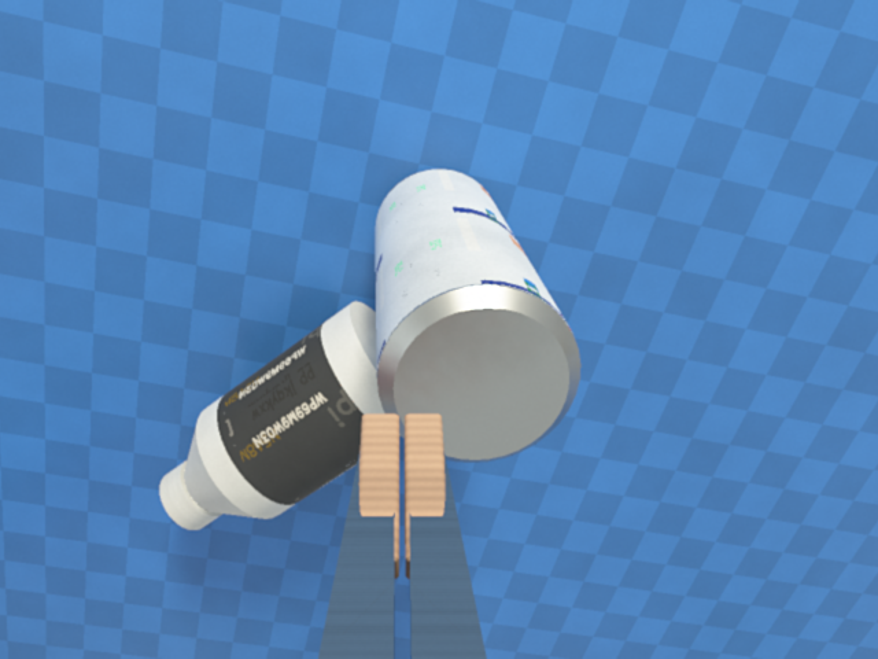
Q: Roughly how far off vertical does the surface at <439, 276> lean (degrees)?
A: 0°
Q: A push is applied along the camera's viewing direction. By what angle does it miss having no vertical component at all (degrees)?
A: 63°
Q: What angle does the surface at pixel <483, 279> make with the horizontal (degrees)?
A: 89°
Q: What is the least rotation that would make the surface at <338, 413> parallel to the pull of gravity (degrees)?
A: 78°
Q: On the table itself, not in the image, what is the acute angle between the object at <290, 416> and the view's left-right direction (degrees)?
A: 36°
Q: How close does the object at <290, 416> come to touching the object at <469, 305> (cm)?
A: 2 centimetres
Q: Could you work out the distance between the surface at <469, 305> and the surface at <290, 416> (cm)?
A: 13 centimetres
